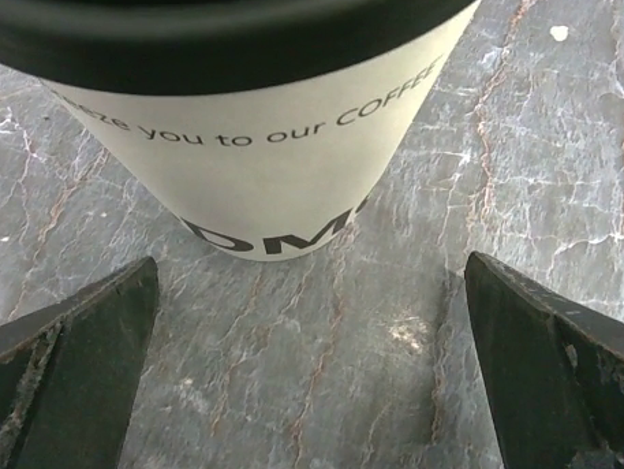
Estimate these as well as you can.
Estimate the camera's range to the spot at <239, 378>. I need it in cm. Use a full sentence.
Relative to the camera, the spot at <239, 378> sits at a depth of 14.8 centimetres.
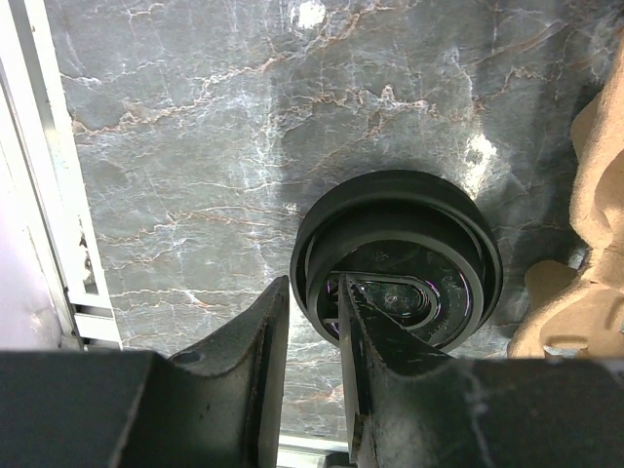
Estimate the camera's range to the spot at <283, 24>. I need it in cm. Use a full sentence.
Relative to the camera, the spot at <283, 24> sits at a depth of 13.2 centimetres.
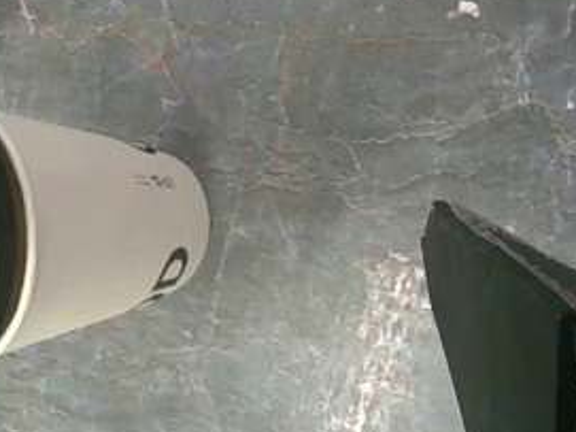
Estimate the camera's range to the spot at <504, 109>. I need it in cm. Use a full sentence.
Relative to the camera, the spot at <504, 109> sits at a depth of 27.9 centimetres.
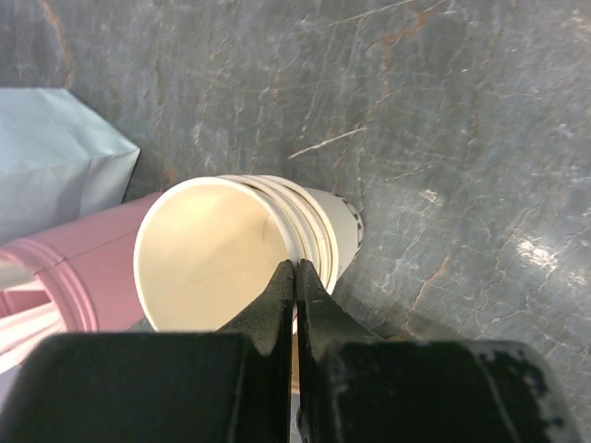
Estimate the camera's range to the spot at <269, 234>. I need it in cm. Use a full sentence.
Relative to the camera, the spot at <269, 234> sits at a depth of 22.0 centimetres.
